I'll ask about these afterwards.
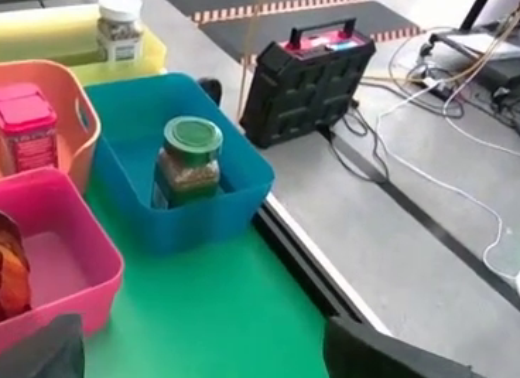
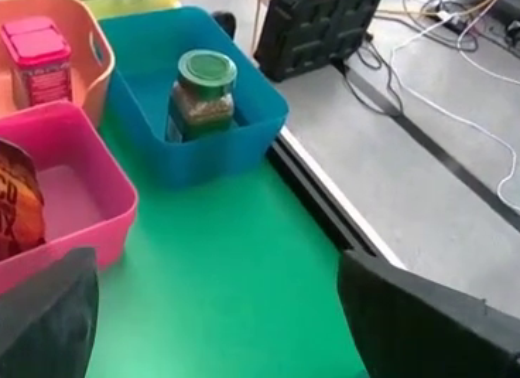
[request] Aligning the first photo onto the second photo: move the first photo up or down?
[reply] Up
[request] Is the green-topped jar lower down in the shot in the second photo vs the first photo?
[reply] No
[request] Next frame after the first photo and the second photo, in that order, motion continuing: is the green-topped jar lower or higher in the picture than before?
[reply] Higher
